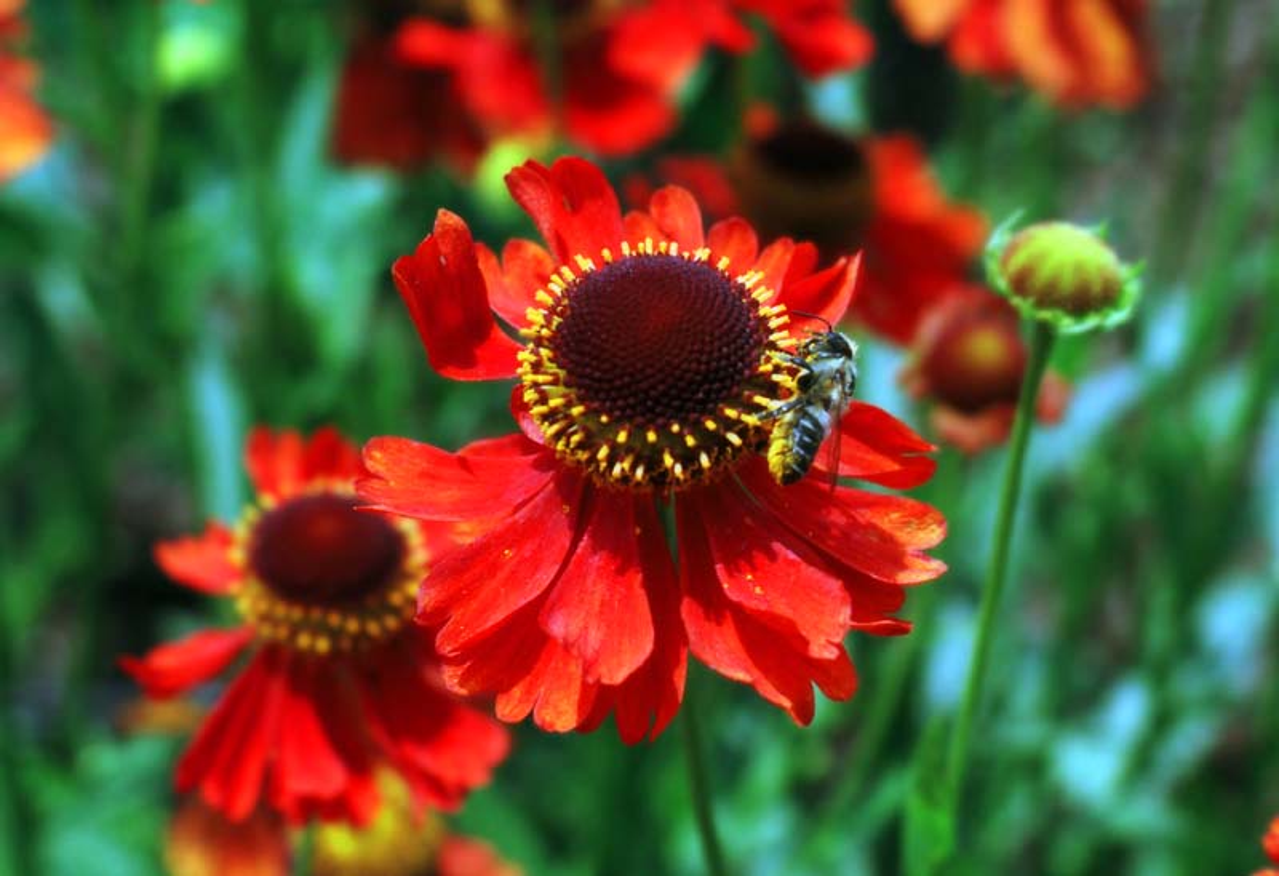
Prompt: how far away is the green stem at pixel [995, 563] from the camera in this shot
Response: 17.9 cm.

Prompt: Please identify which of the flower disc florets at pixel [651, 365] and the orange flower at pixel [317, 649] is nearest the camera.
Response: The flower disc florets.

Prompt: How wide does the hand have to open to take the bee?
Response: 0.4 cm.

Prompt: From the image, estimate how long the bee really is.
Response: 1.2 cm.

